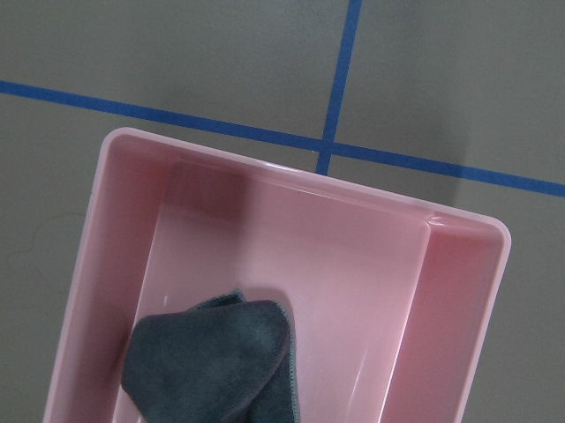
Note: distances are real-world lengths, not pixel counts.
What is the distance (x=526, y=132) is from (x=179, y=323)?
0.321m

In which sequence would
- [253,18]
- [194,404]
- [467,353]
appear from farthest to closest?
[253,18] → [194,404] → [467,353]

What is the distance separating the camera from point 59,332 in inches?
13.95

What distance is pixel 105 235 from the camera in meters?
0.262

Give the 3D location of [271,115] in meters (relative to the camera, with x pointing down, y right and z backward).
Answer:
(-0.079, -0.010, -0.337)

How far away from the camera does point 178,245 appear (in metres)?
0.343

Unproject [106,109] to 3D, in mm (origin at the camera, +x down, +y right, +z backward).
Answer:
(-84, -148, -340)

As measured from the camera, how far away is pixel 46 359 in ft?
1.167

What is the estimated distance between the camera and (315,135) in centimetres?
33.7

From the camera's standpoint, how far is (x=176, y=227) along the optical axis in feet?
1.123

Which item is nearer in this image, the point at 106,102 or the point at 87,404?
the point at 87,404

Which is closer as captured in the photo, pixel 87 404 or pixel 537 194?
pixel 87 404

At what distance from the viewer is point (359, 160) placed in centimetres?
33.8

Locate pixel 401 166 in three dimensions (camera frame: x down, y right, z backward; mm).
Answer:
(-36, 97, -337)

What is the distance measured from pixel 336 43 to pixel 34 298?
1.100ft

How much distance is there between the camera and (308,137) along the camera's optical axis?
0.338 m

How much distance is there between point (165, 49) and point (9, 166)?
16.6 centimetres

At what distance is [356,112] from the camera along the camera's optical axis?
33.5 centimetres

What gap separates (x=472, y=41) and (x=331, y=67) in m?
0.116

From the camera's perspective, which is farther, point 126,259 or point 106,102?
point 106,102

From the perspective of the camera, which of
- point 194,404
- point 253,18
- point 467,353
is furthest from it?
point 253,18

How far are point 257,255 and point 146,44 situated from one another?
19.7 centimetres

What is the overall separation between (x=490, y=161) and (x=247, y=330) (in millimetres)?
239
